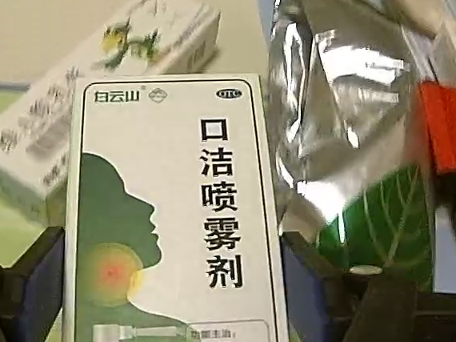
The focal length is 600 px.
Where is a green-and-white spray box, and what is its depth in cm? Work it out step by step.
Pixel: (176, 229)
Opposite edges: (66, 241), (278, 241)
Size in the image = 278 - 66 = 212 px
True size ≈ 5.3 cm
Distance from the camera = focal length * true size / size in the image = 600 * 5.3 / 212 = 15.0 cm
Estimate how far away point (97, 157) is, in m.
0.156
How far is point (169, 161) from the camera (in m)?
0.155
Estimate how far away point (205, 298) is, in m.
0.138
